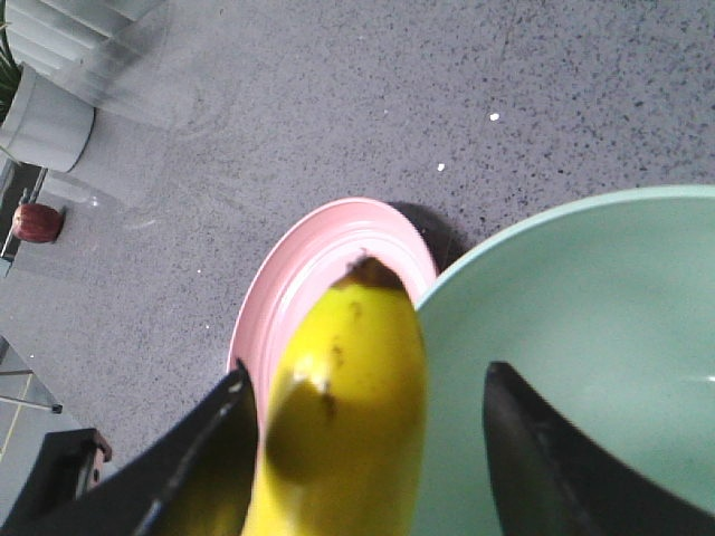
(1) Where along the depth axis is the point at [221, 443], counting from the camera? [cm] A rough figure will do.
Solution: 9
(2) Estimate the camera's range to the point at [80, 436]. [cm] A rough figure will do.
Solution: 20
(3) The point at [591, 294] — depth? [cm] A rough figure will do.
Solution: 20
(4) between the point at [644, 393] and the point at [136, 498] which is further from camera
Solution: point at [644, 393]
(5) What depth does the camera see the point at [523, 409] at? [cm] A rough figure will do.
Solution: 9
(6) Checking: how far is the point at [127, 165] from my camera right now? [cm] A rough figure will do.
Solution: 82
